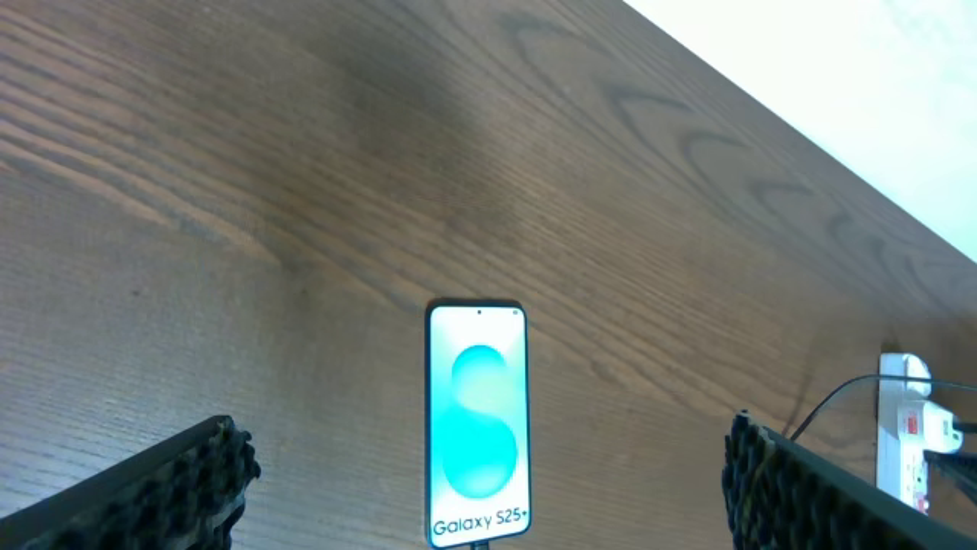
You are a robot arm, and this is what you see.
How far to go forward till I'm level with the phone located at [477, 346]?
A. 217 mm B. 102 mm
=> A. 217 mm
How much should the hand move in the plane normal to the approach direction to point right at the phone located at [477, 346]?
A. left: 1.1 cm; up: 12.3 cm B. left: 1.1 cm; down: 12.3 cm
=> B. left: 1.1 cm; down: 12.3 cm
